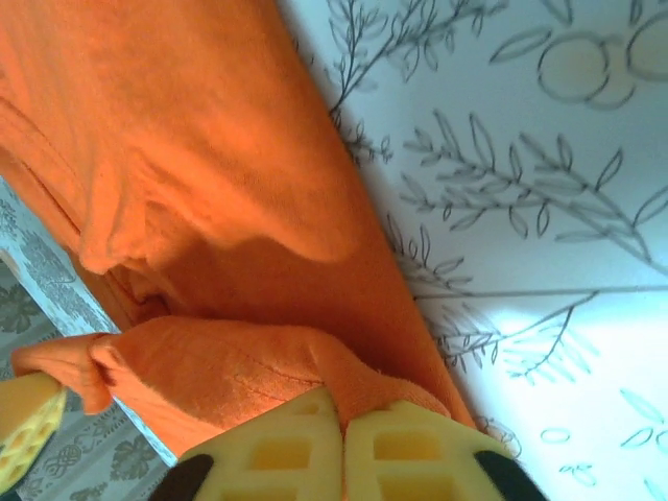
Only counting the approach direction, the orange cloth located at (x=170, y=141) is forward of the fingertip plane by 0.039 metres.
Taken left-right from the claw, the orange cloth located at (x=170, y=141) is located 0.044 metres left.
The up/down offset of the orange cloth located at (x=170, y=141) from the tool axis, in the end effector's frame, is 0.053 metres up.
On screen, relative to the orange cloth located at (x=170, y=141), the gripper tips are lower.
